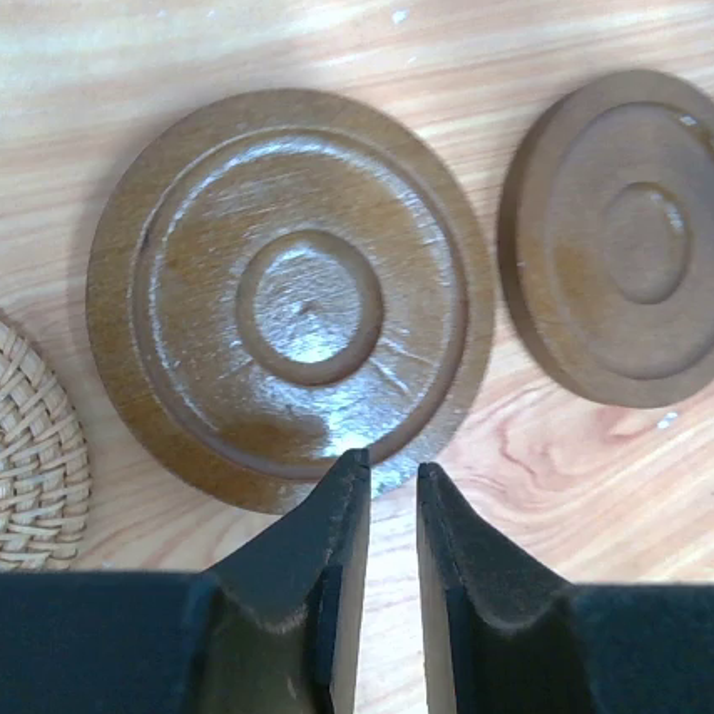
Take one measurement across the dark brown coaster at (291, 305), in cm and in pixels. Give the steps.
Physical span ≈ 10.7 cm
Opposite edges: (91, 340), (488, 254)
Span in the image = √((488 − 91)² + (340 − 254)²) = 406 px
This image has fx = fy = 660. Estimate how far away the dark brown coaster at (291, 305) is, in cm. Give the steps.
Distance from the camera = focal length × physical span ÷ span in the image = 660 × 10.7 ÷ 406 = 17.4 cm
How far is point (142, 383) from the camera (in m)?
0.154
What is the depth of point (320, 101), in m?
0.165
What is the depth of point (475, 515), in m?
0.104
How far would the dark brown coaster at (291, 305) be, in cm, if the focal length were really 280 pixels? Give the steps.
Distance from the camera = focal length × physical span ÷ span in the image = 280 × 10.7 ÷ 406 = 7.4 cm
